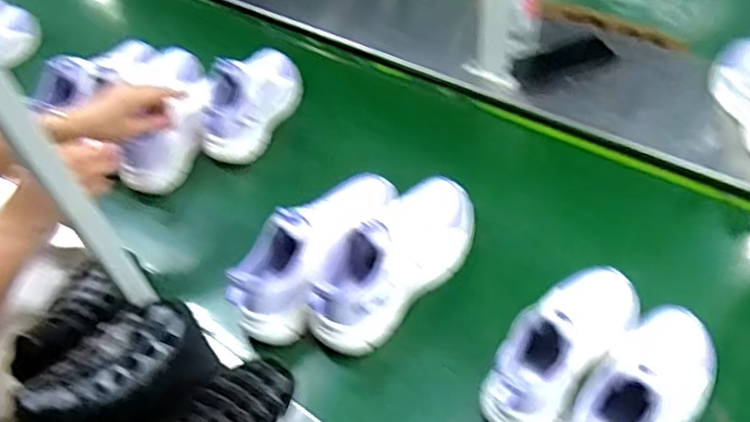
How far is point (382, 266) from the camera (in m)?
0.720
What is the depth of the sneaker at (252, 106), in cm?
100.1
